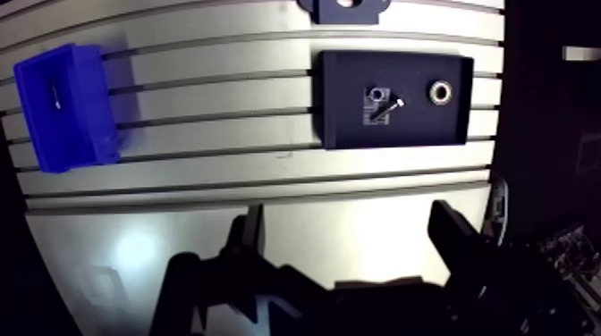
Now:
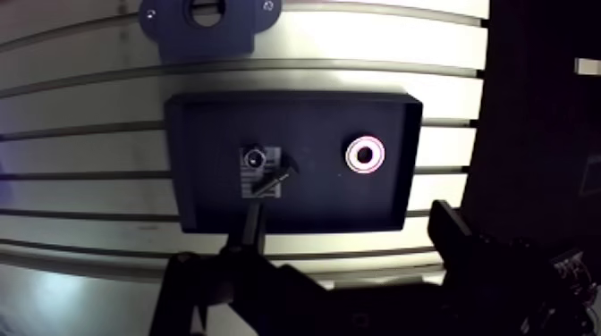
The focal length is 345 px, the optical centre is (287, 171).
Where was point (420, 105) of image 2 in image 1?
[472, 59]
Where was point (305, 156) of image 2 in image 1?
[404, 94]
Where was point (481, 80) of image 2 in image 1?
[502, 48]
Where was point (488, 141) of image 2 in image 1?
hidden
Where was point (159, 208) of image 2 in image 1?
[298, 138]
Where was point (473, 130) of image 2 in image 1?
[500, 81]
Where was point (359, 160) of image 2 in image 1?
[438, 96]
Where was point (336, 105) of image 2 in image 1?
[422, 60]
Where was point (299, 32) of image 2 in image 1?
[399, 15]
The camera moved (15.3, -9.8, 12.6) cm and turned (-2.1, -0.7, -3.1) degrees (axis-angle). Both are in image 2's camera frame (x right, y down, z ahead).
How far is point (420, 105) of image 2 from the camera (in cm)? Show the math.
Same point in image 1: (472, 59)
Lens distortion: too large to triangulate
Depth: about 26.2 cm
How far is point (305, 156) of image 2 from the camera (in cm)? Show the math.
Same point in image 1: (404, 94)
Lens distortion: too large to triangulate
Depth: about 30.5 cm
